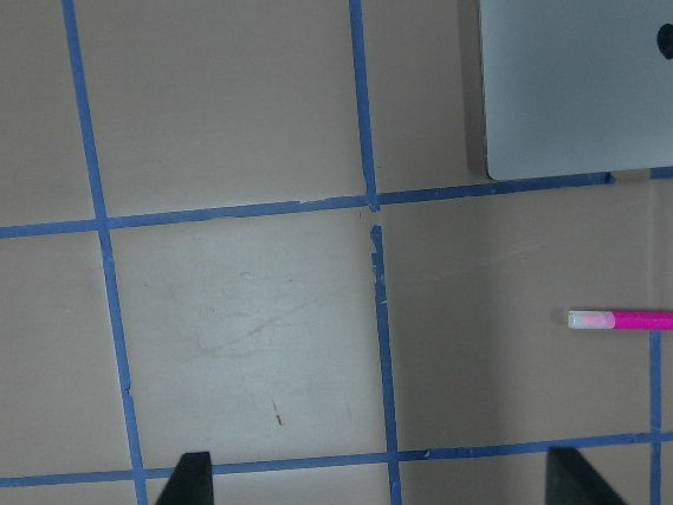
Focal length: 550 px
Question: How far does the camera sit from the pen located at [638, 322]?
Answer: Approximately 48.0 cm.

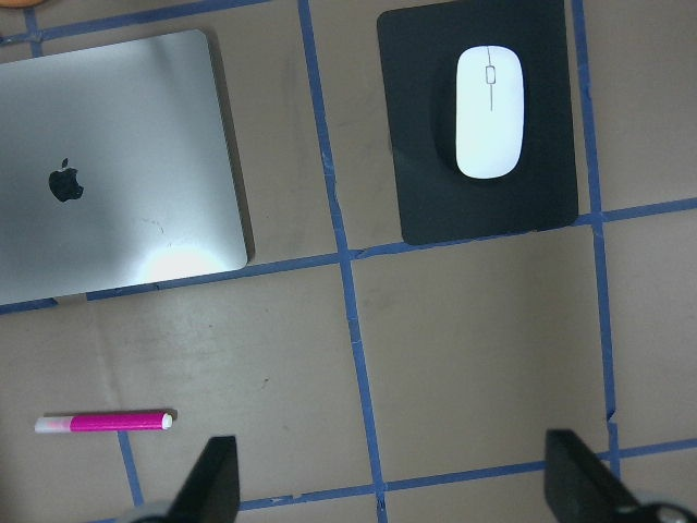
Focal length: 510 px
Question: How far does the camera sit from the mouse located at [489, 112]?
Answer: Approximately 43.4 cm.

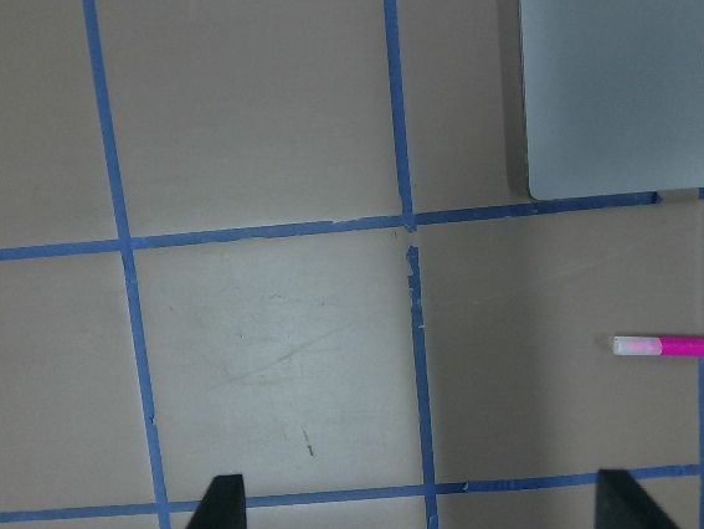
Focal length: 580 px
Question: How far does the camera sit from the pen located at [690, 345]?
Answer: Approximately 46.9 cm.

